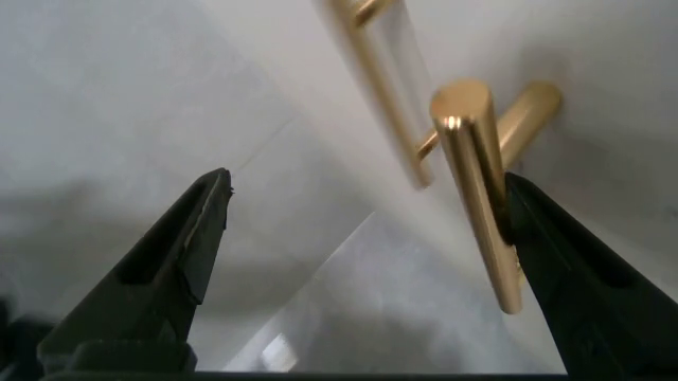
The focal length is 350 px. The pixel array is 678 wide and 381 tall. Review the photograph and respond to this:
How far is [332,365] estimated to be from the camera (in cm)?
76.6

